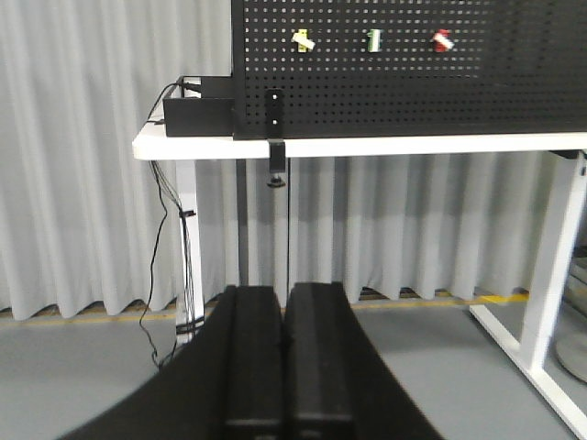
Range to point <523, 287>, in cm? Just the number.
191.8

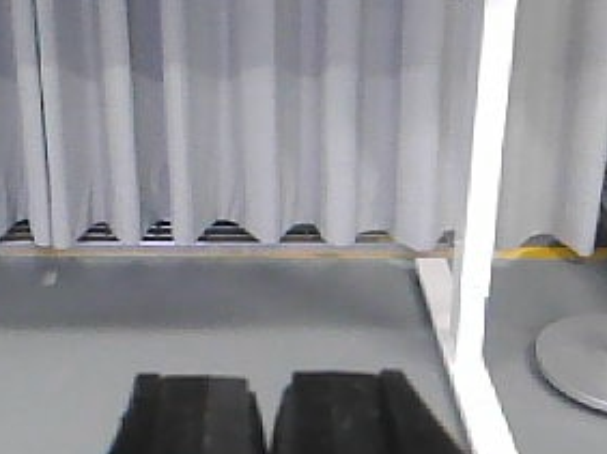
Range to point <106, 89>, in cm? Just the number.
198.8

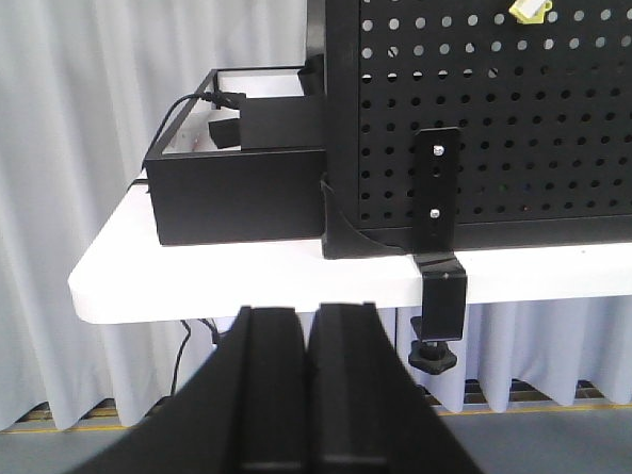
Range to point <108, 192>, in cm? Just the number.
113.1

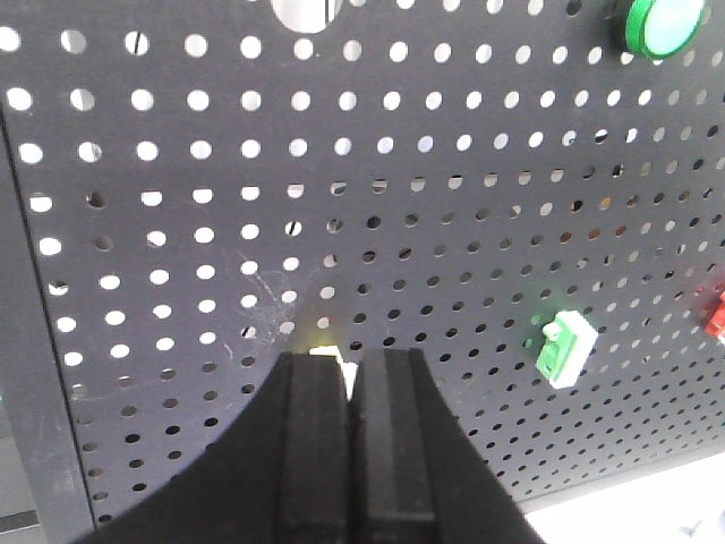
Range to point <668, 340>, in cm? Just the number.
34.6

